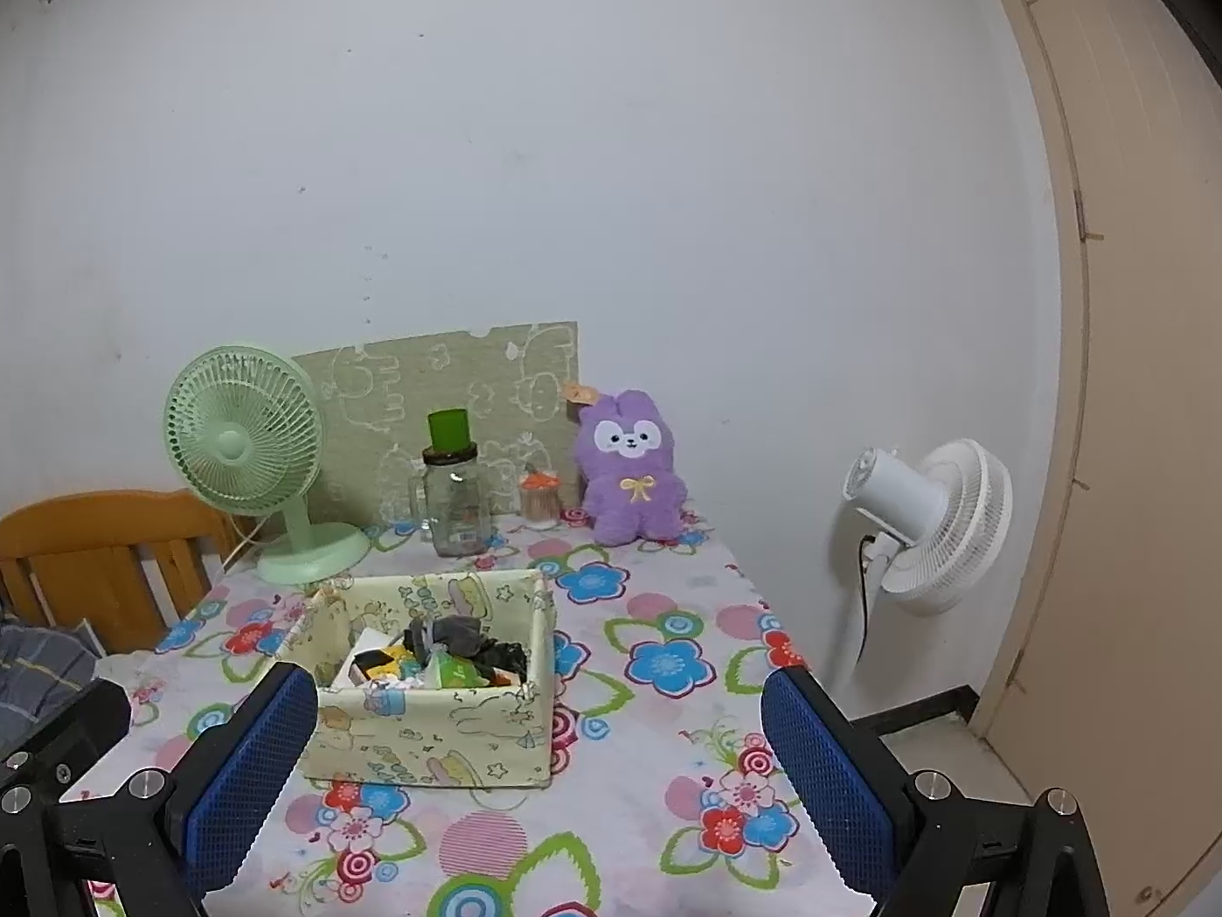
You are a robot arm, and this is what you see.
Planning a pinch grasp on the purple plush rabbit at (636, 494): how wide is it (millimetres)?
118 mm
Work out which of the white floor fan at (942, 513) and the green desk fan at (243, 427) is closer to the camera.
the green desk fan
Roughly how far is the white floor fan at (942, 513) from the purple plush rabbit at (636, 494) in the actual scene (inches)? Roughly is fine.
19 in
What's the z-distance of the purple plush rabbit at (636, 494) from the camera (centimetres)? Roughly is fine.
68 cm
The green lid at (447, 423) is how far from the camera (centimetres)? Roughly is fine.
65 cm
